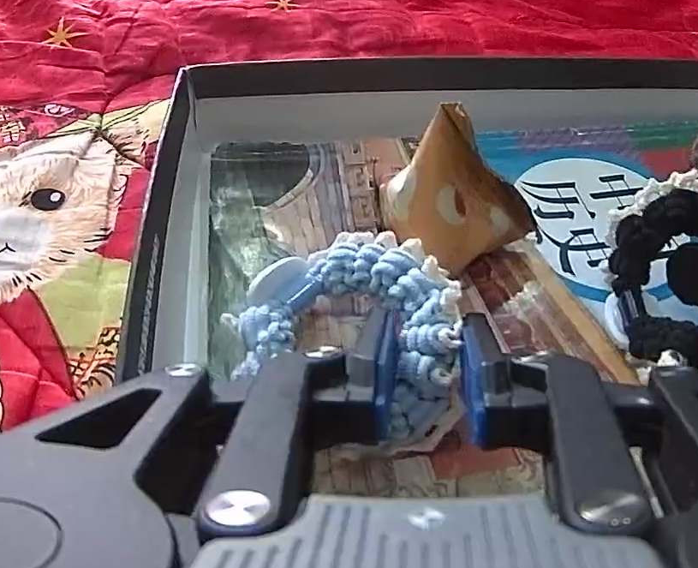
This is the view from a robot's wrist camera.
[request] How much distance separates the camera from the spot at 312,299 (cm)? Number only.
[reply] 17.4
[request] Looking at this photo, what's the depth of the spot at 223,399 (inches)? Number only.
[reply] 3.9
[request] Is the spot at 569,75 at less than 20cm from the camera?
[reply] nope
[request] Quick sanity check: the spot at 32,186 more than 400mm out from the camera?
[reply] nope
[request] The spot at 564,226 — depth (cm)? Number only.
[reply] 22.3
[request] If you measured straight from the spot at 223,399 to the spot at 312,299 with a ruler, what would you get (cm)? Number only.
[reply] 7.8
